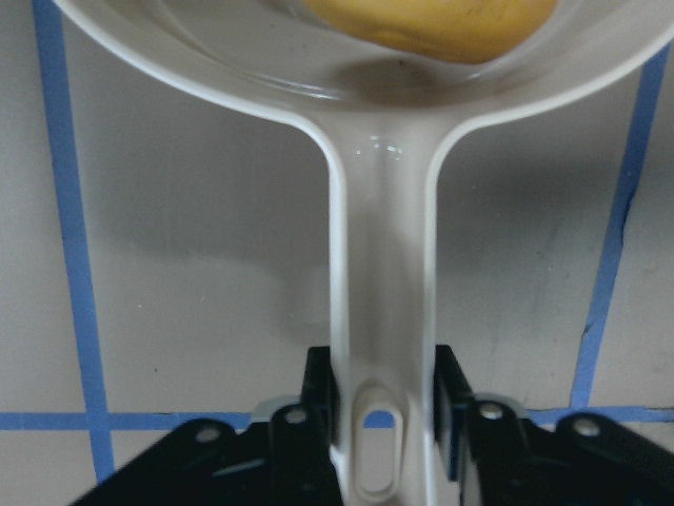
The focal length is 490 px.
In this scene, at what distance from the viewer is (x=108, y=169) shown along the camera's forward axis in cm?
19.9

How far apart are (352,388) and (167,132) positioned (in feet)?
0.408

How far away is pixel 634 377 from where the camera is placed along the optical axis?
0.251m

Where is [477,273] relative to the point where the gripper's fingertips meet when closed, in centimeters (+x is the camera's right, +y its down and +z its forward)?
(4.9, -2.9, 6.7)

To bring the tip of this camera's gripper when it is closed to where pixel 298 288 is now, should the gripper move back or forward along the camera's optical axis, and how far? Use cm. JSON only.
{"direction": "forward", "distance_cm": 6.2}

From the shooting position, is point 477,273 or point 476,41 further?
point 477,273

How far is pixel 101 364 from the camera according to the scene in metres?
0.224

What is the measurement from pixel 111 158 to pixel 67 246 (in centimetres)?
4.3

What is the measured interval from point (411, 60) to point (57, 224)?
0.158 meters

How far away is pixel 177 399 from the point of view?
0.233m

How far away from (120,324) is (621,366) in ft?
0.798

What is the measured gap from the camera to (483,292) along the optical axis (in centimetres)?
22.9

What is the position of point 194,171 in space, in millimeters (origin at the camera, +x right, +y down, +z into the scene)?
(-62, -33, 202)

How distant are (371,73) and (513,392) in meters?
0.168

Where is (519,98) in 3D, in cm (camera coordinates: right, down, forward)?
(5.3, -4.7, 15.1)

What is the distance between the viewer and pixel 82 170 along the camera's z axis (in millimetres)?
198

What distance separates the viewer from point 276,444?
9.9cm

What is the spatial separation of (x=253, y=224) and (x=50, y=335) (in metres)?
0.105

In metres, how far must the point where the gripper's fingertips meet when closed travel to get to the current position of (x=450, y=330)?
0.084

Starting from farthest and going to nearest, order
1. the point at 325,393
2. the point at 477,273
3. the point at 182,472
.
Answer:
1. the point at 477,273
2. the point at 325,393
3. the point at 182,472

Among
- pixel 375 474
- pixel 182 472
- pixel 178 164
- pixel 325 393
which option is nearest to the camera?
pixel 182 472

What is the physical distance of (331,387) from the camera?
0.444 feet

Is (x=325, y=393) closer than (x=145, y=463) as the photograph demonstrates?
No

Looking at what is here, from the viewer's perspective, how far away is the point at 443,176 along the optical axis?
0.693 feet

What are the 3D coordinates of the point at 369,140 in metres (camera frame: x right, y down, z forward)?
(0.007, -0.034, 0.150)

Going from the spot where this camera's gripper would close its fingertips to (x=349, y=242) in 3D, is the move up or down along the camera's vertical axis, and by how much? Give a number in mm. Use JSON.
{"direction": "up", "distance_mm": 41}

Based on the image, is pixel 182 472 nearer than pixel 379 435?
Yes
